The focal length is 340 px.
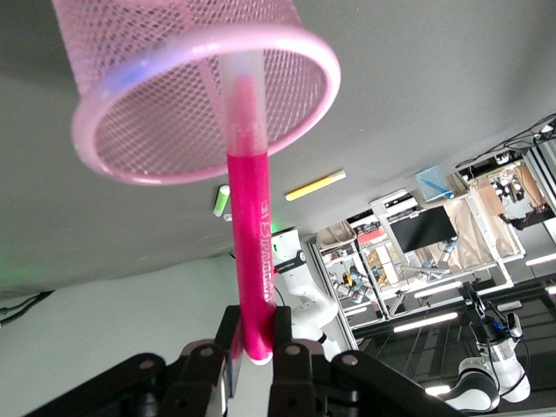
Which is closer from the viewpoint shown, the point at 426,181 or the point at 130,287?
the point at 130,287

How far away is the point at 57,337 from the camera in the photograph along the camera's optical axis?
2.418ft

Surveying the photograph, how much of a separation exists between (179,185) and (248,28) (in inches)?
14.71

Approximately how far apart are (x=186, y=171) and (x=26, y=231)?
357 mm

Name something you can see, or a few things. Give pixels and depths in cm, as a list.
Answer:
- pink cup [128, 164]: 12.8 cm
- marker [252, 234]: 13.2 cm

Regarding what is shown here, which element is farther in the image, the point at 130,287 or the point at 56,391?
the point at 130,287

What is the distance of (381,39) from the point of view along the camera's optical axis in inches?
11.04

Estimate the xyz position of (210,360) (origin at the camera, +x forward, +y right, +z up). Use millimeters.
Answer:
(113, -22, -51)

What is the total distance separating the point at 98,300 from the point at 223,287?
47.3 centimetres

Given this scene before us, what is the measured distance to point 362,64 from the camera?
0.31m

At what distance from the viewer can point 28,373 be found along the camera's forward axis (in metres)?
0.67

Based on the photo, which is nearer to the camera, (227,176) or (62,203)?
(62,203)

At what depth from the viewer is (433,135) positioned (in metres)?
0.67

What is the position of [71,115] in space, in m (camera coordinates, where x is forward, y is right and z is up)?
(0.231, -0.140, 0.063)

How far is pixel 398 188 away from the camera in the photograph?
129.8 cm

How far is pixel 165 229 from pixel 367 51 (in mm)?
457

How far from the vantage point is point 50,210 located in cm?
36.2

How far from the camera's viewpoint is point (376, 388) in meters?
0.10
